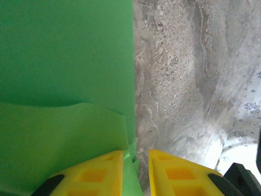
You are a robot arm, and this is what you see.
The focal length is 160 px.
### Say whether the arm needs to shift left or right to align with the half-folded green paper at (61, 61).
Left.

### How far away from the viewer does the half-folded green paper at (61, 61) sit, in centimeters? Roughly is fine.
About 5 cm.

